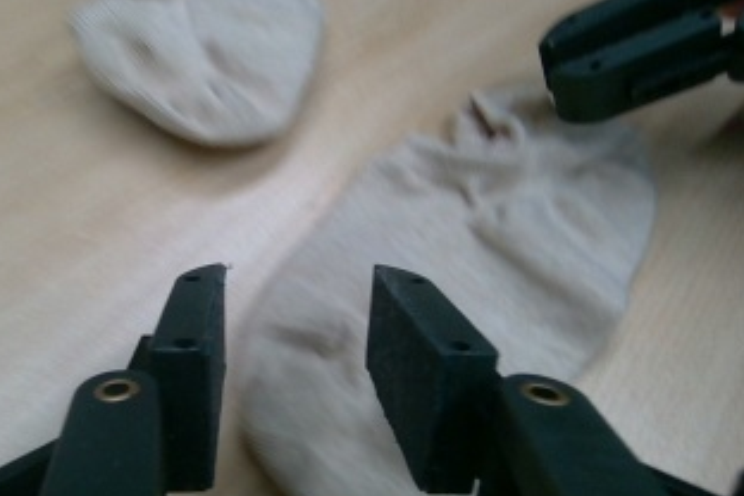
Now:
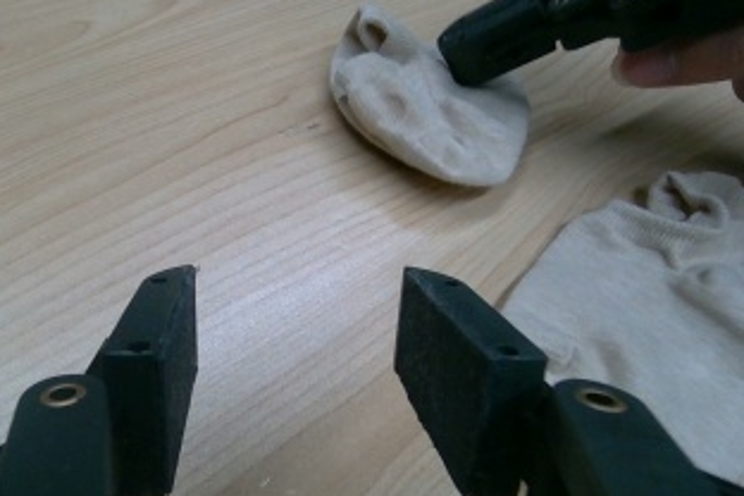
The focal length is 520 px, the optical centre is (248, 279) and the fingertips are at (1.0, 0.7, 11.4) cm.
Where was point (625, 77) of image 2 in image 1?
out of view
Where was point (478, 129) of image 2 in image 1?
[248, 71]
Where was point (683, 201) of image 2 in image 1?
[485, 124]
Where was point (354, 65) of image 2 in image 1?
[83, 9]
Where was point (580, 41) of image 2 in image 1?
out of view
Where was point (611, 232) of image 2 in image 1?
[407, 173]
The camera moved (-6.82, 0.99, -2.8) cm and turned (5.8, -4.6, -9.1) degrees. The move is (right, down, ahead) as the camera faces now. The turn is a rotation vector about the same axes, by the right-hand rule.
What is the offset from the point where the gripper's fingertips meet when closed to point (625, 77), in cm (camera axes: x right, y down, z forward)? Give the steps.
Same point in image 1: out of view, so can't triangulate
Depth by eye ≈ 21.0 cm
Right of the camera ≈ 15.5 cm
Down from the camera ≈ -8.3 cm
From the fingertips = (right, down, depth) − fingertips = (15.5, -8.3, 21.0) − (1.0, 0.7, 11.4) = (14.5, -9.0, 9.6) cm
Between the fingers? no
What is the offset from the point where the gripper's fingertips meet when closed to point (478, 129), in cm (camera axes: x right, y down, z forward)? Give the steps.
Same point in image 1: (248, 71)
Lens distortion: small
Corrected for the turn = (248, 71) rotated by (-5.8, 4.6, 9.1) degrees = (317, 134)
Shift in x = 317 − 478 = -161 px
Pixels from centre = 317 − 248 = 69 px
Depth = (focal length × move right − pixels from centre × move ahead) / shift = (520 × (-6.82) − 69 × (-2.8)) / (-161) = (-3546.4 − (-193.2)) / (-161) = -3353.2 / (-161) = 20.8 cm
Right of the camera = (x − centre x) × depth / focal length = (478 − 248) × 20.8 / 520 = 9.2 cm
Down from the camera = (y − centre y) × depth / focal length = (129 − 279) × 20.8 / 520 = -6.0 cm
From the fingertips = (right, down, depth) − fingertips = (9.2, -6.0, 20.8) − (1.0, 0.7, 11.4) = (8.2, -6.7, 9.4) cm
Between the fingers? no
